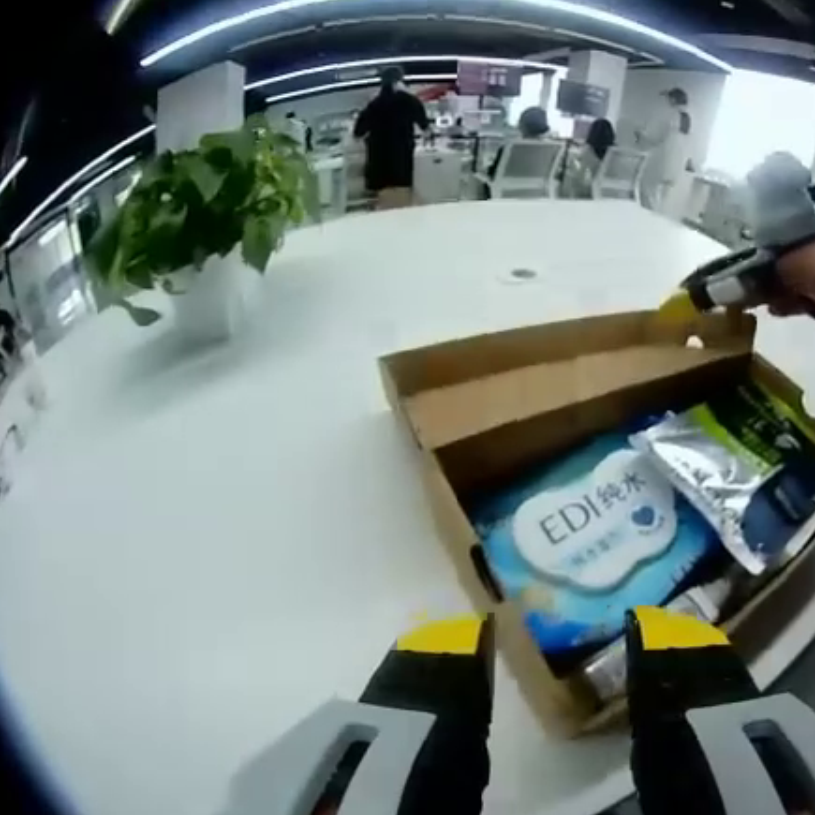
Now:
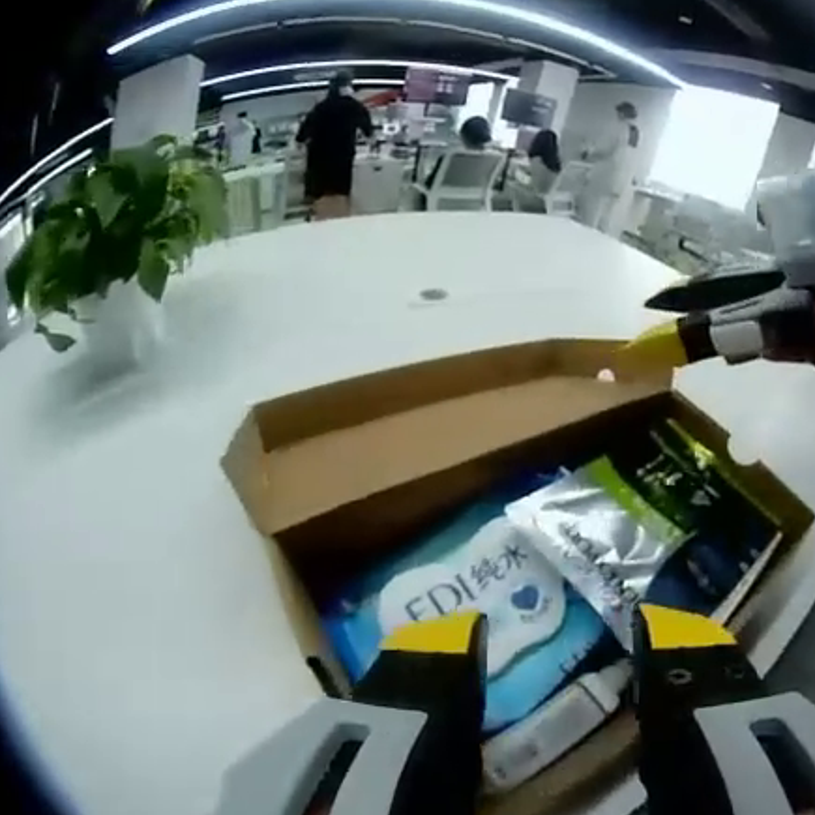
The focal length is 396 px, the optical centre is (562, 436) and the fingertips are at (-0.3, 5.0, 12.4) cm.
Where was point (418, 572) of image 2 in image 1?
[550, 494]
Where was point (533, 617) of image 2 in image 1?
[650, 532]
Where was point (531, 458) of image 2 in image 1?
[643, 400]
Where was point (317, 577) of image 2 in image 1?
[458, 498]
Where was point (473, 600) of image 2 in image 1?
[597, 518]
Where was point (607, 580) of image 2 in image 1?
[713, 499]
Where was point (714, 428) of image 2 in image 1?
[789, 385]
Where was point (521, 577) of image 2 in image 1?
[640, 499]
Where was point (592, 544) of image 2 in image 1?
[699, 470]
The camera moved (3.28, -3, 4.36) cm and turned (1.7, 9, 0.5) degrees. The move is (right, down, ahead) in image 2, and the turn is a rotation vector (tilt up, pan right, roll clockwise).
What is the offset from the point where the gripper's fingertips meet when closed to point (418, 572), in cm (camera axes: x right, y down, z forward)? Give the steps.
Match in image 1: (550, 494)
Lens distortion: too large to triangulate
Depth by eye ≈ 19.7 cm
Right of the camera ≈ -7.8 cm
Down from the camera ≈ 7.4 cm
From the fingertips = (right, down, depth) - fingertips = (-7.8, 7.4, 19.7) - (-0.3, 5.0, 12.4) = (-7.5, 2.4, 7.3) cm
Between the fingers? no
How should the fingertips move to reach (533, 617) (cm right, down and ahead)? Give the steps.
Match in image 1: (650, 532)
Lens distortion: too large to triangulate
Depth by eye ≈ 19.5 cm
Right of the camera ≈ -1.5 cm
Down from the camera ≈ 9.6 cm
From the fingertips = (right, down, depth) - fingertips = (-1.5, 9.6, 19.5) - (-0.3, 5.0, 12.4) = (-1.2, 4.6, 7.1) cm
Between the fingers? no
